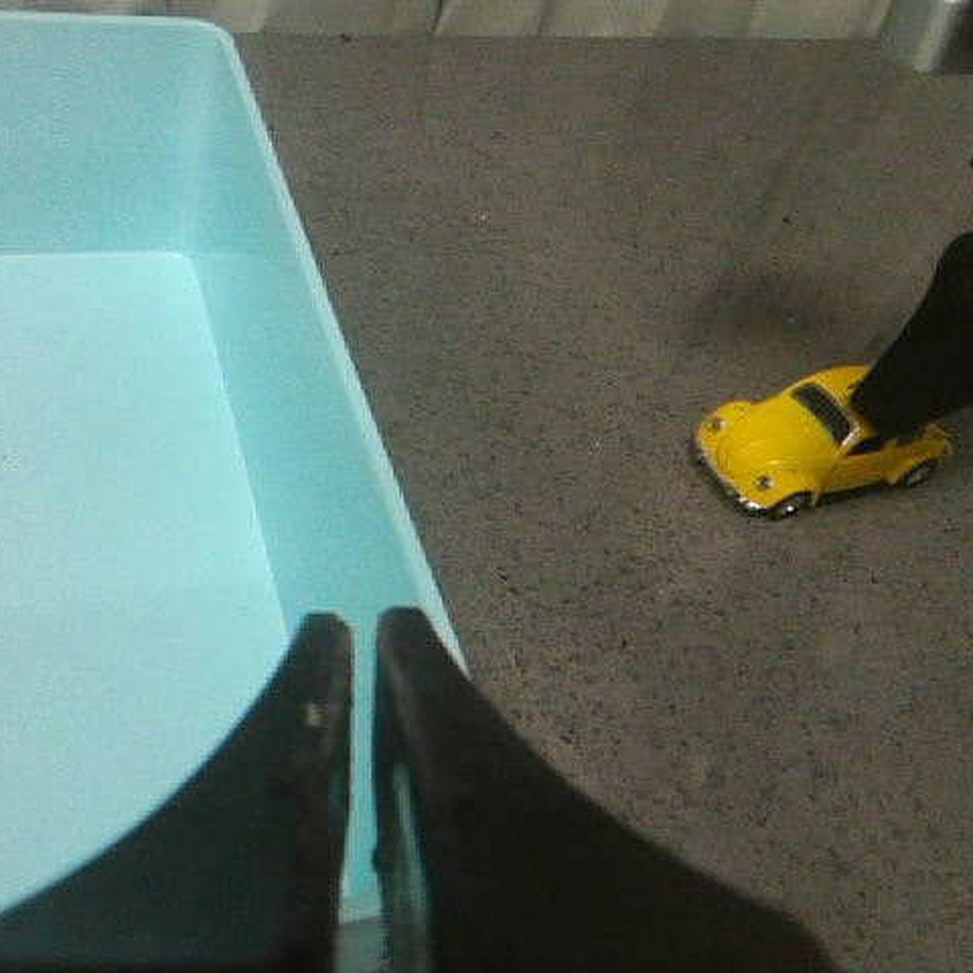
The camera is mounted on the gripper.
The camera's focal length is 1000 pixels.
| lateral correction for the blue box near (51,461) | left |
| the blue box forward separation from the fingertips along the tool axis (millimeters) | 226 |
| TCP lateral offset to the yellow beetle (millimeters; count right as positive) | +165 |
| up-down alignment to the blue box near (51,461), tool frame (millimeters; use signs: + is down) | +54 |
